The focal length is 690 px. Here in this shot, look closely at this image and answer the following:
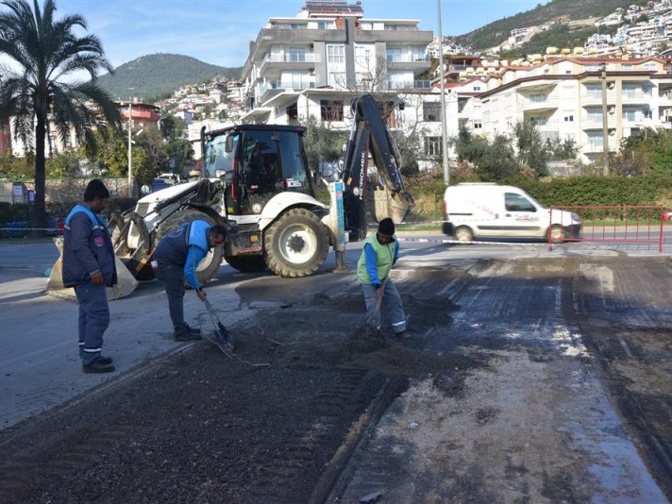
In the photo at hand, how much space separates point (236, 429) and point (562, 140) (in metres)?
62.0

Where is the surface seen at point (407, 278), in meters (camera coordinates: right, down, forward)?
(1.44, 0.54, 14.03)

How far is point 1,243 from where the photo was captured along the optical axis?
31145 millimetres

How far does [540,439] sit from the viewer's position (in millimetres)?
5215

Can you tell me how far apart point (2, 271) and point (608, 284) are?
13.9 meters

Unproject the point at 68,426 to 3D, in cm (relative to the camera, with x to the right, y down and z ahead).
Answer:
(-216, 140, 557)

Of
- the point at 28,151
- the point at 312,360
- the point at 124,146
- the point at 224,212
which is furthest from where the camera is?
the point at 124,146

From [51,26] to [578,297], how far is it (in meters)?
26.6

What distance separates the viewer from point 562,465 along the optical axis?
15.5ft

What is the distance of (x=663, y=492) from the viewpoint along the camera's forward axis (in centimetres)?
432

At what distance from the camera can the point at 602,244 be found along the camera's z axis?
21.5 m

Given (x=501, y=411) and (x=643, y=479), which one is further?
(x=501, y=411)

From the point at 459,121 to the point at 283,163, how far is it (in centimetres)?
5723

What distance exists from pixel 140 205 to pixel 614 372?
9.35m

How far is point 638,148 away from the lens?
2091 inches

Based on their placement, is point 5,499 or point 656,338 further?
point 656,338

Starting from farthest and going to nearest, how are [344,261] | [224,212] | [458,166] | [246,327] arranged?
[458,166], [344,261], [224,212], [246,327]

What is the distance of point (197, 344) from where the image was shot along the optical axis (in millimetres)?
8301

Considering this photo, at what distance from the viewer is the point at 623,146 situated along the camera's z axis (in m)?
59.4

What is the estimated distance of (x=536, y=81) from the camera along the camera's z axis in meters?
61.8

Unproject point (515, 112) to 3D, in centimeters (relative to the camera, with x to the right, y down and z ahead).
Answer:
(1652, -1279, 6402)

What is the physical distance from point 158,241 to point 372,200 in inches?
231

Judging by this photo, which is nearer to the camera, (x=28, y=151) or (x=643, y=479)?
(x=643, y=479)
